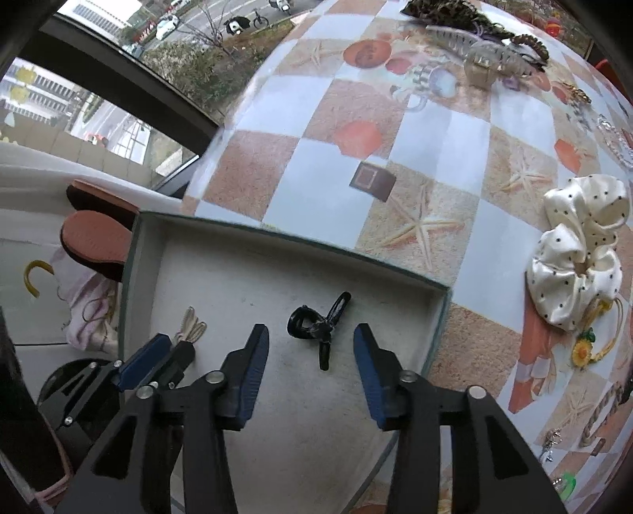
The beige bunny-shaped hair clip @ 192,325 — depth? 164 millimeters, roughly.
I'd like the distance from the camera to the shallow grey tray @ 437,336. 90 millimeters.
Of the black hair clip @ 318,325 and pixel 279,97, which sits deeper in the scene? Pixel 279,97, it's more distant.
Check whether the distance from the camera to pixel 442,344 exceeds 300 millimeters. No
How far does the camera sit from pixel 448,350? I'd say 116 millimeters.
